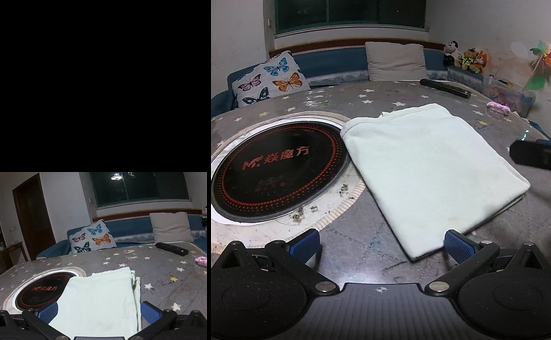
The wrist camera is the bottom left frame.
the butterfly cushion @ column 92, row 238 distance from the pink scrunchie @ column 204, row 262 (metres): 1.53
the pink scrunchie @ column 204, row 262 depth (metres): 0.29
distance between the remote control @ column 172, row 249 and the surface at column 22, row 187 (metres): 3.10
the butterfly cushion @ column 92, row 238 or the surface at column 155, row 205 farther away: surface at column 155, row 205
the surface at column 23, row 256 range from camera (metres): 2.69
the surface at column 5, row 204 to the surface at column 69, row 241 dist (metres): 2.15
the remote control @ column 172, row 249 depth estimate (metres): 0.45
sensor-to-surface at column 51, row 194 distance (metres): 2.04
